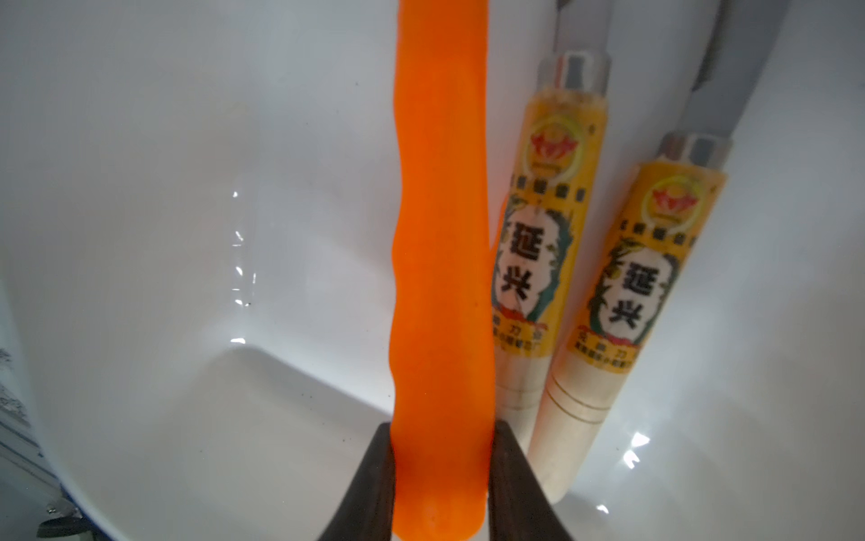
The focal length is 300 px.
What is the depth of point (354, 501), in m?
0.065
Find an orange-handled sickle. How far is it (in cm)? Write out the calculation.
Position in the image: (443, 367)
Edge pixels: (394, 271), (489, 269)
Size in pixels = sqrt((489 - 394)^2 + (271 - 269)^2) = 95 px
Real size ≈ 2.5 cm
Distance = focal length * real size / size in pixels = 300 * 2.5 / 95 = 7.9 cm
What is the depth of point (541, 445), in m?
0.122
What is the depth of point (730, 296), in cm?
10.6
